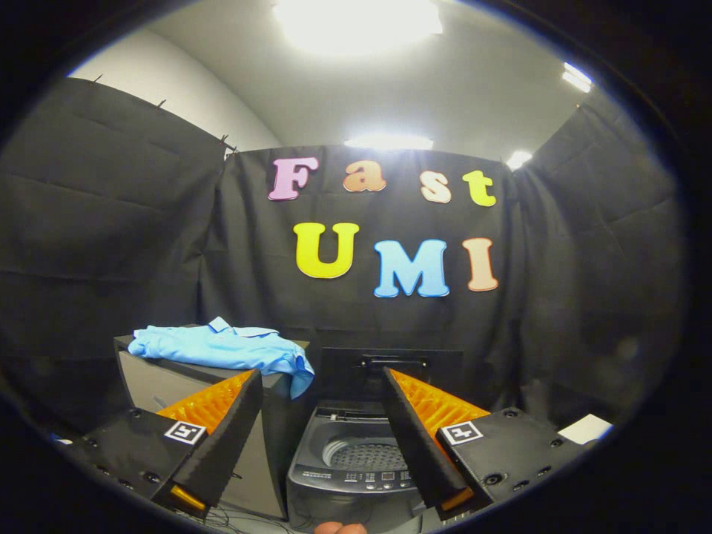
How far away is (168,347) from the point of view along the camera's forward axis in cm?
30.7

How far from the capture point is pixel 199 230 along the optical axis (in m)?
1.06

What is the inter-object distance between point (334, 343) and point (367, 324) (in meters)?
0.19

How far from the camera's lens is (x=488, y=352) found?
1049mm

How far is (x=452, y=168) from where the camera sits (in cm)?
128.5

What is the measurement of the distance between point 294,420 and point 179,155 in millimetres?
1400

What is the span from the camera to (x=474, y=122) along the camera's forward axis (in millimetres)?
1952

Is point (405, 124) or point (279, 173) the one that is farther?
point (405, 124)

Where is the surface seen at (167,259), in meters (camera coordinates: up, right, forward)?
(0.049, -0.849, 0.867)

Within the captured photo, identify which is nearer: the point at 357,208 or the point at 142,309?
the point at 142,309

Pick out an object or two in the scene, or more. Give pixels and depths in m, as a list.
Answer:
- open washing machine (359, 452): 0.458 m
- blue shirt (225, 347): 0.379 m
- cabinet (159, 382): 0.281 m

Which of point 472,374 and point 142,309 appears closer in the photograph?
point 142,309

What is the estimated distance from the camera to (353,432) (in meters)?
0.49

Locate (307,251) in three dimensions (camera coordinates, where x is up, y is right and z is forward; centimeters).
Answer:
(9.4, -24.5, 121.7)

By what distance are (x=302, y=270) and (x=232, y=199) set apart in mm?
609

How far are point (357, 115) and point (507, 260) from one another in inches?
89.57

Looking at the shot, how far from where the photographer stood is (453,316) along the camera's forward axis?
1091 millimetres

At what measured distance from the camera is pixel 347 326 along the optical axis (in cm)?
112.6
